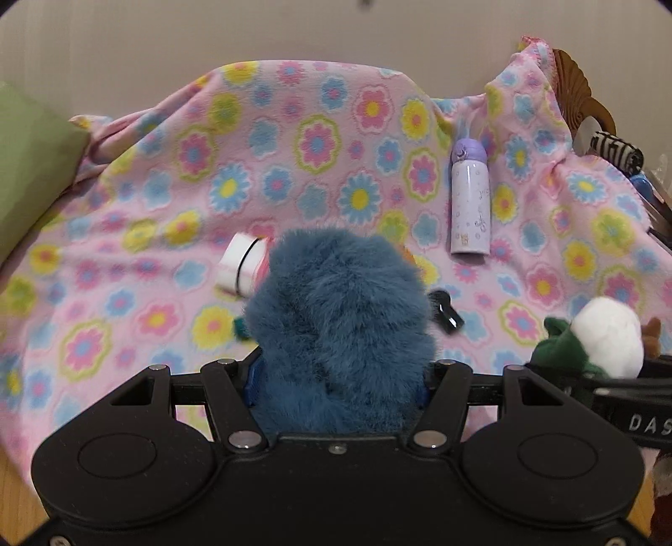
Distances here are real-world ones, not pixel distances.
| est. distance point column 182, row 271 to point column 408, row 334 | 0.354 m. |
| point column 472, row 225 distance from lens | 0.434 m. |
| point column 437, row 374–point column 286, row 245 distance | 0.072 m. |
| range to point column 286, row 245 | 0.117 m. |
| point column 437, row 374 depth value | 0.099 m. |
